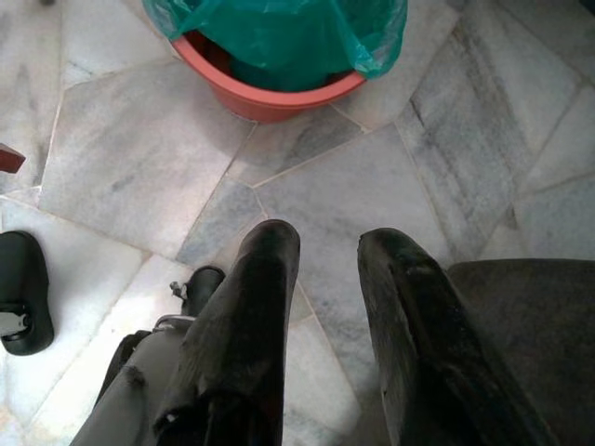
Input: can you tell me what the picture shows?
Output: a dark two-fingered gripper is pointing down over a pale stone floor, with a reddish container lined with a green plastic bag ahead of it and some black objects off to the left.
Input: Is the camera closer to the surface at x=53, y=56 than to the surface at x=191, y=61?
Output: no
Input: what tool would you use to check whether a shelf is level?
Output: a spirit level
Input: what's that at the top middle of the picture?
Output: a reddish bin with a green plastic bag
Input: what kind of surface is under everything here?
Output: it's a floor of irregular grey and white marble-like pieces.
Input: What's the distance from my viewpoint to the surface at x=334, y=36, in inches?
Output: 15.6
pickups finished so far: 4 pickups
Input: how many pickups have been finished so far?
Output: 4 pickups have been finished so far.
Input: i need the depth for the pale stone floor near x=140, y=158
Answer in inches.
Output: 24.2
